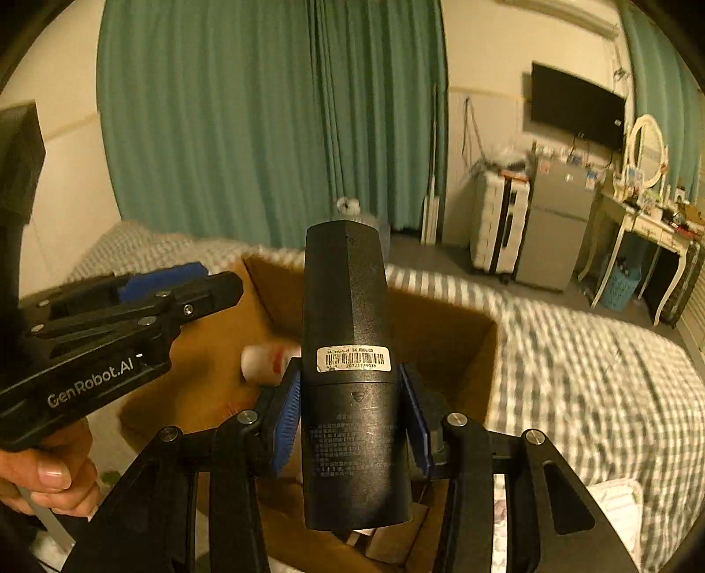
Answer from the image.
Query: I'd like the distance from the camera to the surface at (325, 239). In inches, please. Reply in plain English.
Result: From the viewpoint of this photo, the surface at (325, 239) is 5 in away.
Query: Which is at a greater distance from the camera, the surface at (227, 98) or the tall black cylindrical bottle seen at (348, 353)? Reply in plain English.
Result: Of the surface at (227, 98) and the tall black cylindrical bottle seen at (348, 353), the more remote from the camera is the surface at (227, 98).
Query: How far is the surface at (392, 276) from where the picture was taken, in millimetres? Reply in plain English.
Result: The range from the camera to the surface at (392, 276) is 358 mm.
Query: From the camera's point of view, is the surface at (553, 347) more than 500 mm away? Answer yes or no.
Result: no
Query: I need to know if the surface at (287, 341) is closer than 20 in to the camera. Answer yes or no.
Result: yes
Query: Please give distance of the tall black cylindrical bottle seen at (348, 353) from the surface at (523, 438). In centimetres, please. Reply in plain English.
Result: Measured in 3D, the distance from the tall black cylindrical bottle seen at (348, 353) to the surface at (523, 438) is 7 cm.
